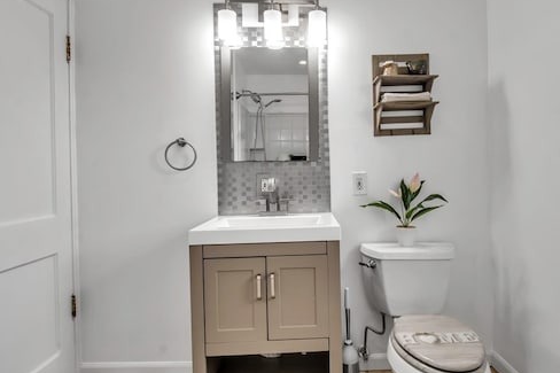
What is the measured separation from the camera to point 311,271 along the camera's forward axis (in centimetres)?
160

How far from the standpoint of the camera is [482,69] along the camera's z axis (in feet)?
6.72

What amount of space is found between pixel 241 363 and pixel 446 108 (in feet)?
5.75

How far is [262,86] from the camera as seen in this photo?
2.11m

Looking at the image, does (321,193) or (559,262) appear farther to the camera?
(321,193)

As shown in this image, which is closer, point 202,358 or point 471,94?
point 202,358

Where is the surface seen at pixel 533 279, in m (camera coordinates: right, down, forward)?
(1.15, 0.42, 1.67)

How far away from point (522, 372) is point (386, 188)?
109 centimetres

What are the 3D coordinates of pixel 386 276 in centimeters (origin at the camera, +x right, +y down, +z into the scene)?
(52, 44, 185)

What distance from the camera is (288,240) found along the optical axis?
1.59 meters

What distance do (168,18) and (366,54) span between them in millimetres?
1097

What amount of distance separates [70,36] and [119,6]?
11.8 inches

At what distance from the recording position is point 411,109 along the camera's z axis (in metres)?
2.07

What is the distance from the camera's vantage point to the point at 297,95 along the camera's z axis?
211cm

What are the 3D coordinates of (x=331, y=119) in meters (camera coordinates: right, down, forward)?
(0.29, -0.37, 2.11)

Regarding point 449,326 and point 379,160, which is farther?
point 379,160

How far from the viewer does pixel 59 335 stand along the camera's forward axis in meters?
2.04

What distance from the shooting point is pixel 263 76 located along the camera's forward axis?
6.92 feet

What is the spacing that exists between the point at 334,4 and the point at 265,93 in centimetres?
62

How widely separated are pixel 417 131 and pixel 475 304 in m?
1.02

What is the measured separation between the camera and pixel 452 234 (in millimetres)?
2072
